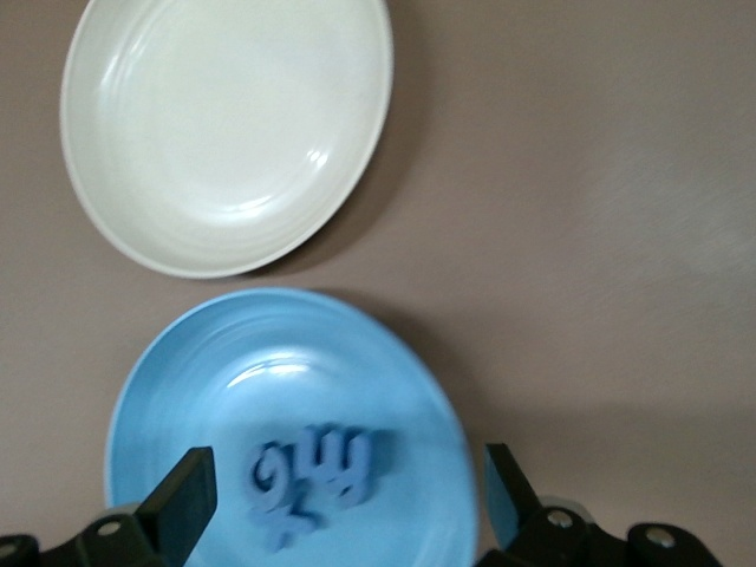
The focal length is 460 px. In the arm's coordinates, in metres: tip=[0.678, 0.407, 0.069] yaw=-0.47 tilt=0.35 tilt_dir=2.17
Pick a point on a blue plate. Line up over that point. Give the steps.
Blue plate: at (258, 371)
Going straight down, the gripper lands at: (395, 413)
Gap right in the picture ≈ -0.078 m
Gap up in the picture ≈ 0.017 m
Picture right, in the arm's axes = (cos(yaw), sin(yaw)) = (cos(-0.47), sin(-0.47)) = (0.892, -0.453)
Picture up, in the arm's axes = (-sin(yaw), cos(yaw)) = (0.453, 0.892)
Move = gap right * picture right + gap up * picture up = -0.078 * (0.892, -0.453) + 0.017 * (0.453, 0.892) = (-0.062, 0.050) m
Target = tip + move = (0.678, 0.407) + (-0.062, 0.050) = (0.616, 0.457) m
Distance to move = sqrt((-0.062)^2 + 0.050^2) = 0.080 m
Lined up before the move (within 0.02 m)? 0.080 >= 0.02, so no
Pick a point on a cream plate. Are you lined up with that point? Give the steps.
Cream plate: at (221, 123)
Going straight down, the gripper lands at: (395, 413)
Gap right in the picture ≈ -0.102 m
Gap up in the picture ≈ 0.158 m
Picture right, in the arm's axes = (cos(yaw), sin(yaw)) = (cos(-0.47), sin(-0.47)) = (0.892, -0.453)
Picture up, in the arm's axes = (-sin(yaw), cos(yaw)) = (0.453, 0.892)
Move = gap right * picture right + gap up * picture up = -0.102 * (0.892, -0.453) + 0.158 * (0.453, 0.892) = (-0.019, 0.187) m
Target = tip + move = (0.678, 0.407) + (-0.019, 0.187) = (0.659, 0.594) m
Distance to move = sqrt((-0.019)^2 + 0.187^2) = 0.188 m
Lined up (within 0.02 m)? 0.188 >= 0.02, so no
